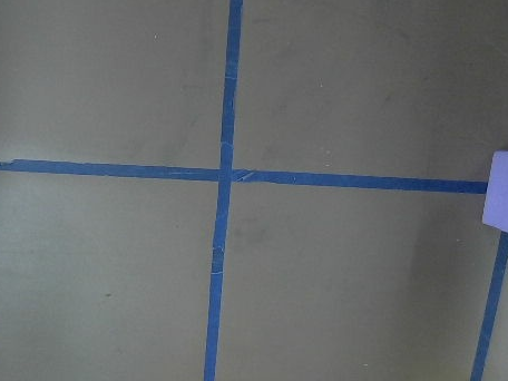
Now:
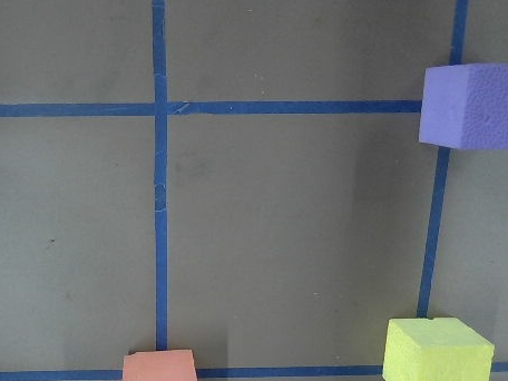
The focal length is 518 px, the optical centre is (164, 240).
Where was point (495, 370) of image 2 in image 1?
out of view
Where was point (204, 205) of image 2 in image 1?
[260, 271]
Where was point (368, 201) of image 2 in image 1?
[426, 277]
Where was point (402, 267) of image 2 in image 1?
[456, 345]
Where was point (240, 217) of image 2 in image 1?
[295, 285]
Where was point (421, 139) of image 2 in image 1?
[484, 221]
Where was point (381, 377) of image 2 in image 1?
out of view
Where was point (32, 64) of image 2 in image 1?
[103, 125]
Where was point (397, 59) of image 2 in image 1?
[465, 141]
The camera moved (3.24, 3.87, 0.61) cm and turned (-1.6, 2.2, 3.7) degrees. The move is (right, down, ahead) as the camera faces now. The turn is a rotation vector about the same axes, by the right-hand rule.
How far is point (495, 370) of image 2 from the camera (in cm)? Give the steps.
Match in image 1: out of view, so can't triangulate
Estimated depth ≈ 48.7 cm
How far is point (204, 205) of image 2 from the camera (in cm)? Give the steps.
Match in image 1: (260, 271)
Lens distortion: small
With the camera's turn undone = (260, 271) rotated by (1.6, -2.2, -3.7) degrees = (241, 251)
Parallax in y = 251 - 205 = 46 px
Pixels from centre = 251 - 240 = 11 px
Depth = (focal length × move down - pixels from centre × move ahead) / parallax = (518 × 3.87 - 11 × 0.61) / 46 = (2004.66 - 6.71) / 46 = 1997.95 / 46 = 43.4 cm
